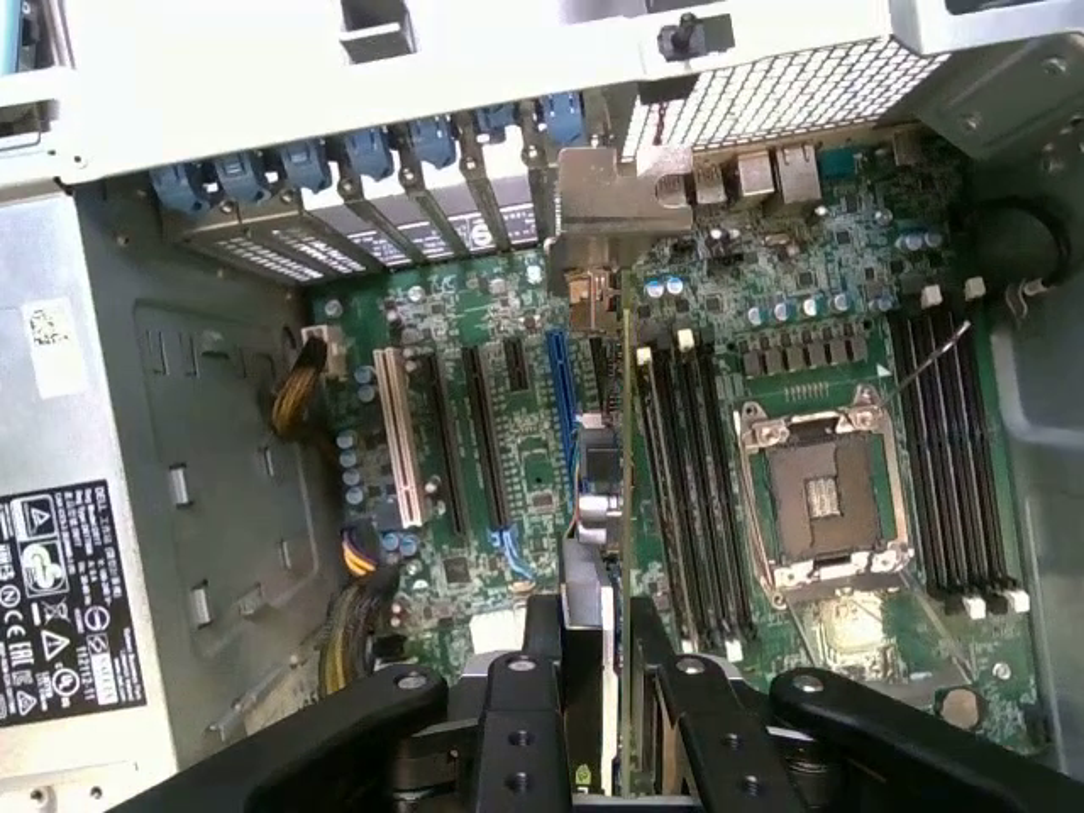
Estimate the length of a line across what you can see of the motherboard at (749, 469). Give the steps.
Physical size ≈ 32.4 cm
Edge pixels: (345, 518), (1002, 439)
Size in the image = sqrt((1002 - 345)^2 + (518 - 439)^2) = 662 px
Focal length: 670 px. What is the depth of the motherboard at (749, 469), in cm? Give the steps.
Depth = focal length * physical size / size in the image = 670 * 32.4 / 662 = 32.8 cm
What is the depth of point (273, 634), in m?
0.254
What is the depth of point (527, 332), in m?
0.328
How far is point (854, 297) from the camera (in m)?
0.321
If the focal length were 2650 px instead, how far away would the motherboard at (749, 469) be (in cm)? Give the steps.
Depth = focal length * physical size / size in the image = 2650 * 32.4 / 662 = 129.7 cm
